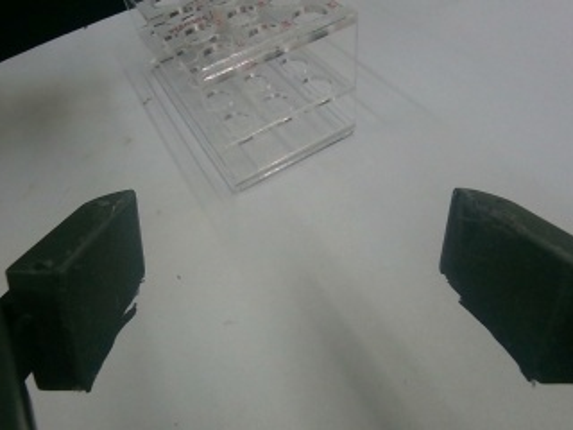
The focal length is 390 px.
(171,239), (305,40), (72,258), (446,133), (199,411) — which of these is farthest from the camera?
(446,133)

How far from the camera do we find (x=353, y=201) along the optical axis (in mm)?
202

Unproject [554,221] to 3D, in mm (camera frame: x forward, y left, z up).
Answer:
(182, -121, -3)

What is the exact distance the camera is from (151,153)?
0.243 m

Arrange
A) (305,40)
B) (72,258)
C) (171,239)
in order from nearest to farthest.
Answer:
(72,258) → (305,40) → (171,239)

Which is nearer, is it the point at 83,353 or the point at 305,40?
the point at 83,353

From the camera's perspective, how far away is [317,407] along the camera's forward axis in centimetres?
14.8

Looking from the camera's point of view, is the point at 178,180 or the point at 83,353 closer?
the point at 83,353

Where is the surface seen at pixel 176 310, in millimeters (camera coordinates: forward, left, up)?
(178, 51, -44)

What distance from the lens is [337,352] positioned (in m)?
0.159

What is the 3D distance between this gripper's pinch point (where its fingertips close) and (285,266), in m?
0.075

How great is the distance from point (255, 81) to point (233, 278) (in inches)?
4.43

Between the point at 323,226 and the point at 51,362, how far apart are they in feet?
0.473

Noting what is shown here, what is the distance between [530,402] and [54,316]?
156mm

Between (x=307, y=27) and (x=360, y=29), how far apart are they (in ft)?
0.463

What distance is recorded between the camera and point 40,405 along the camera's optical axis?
0.158 meters

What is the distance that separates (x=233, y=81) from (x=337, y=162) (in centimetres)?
7.6

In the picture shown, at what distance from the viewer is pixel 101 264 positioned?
7.5cm

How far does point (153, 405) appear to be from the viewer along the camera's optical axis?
0.154 meters

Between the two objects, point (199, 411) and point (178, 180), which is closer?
point (199, 411)

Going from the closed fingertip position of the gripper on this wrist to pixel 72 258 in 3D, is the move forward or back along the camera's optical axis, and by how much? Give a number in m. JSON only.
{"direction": "back", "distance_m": 0.046}

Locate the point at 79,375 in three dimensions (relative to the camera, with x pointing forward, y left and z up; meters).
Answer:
(0.068, 0.037, -0.029)

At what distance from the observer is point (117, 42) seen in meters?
0.330

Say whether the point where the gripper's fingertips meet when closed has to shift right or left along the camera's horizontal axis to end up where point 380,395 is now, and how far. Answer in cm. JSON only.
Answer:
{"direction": "right", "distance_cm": 3.3}

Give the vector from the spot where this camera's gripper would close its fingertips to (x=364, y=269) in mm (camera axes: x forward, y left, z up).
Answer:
(67, -33, -18)

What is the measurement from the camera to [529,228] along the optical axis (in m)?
0.077

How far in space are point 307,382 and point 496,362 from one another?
7.2cm
